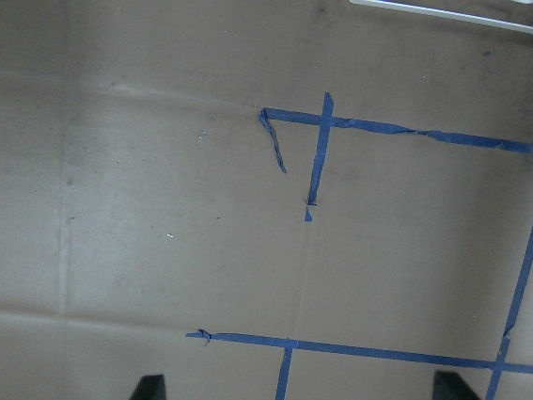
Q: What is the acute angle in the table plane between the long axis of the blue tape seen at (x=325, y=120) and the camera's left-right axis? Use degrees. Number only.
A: 82
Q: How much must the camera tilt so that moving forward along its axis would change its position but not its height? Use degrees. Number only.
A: 80
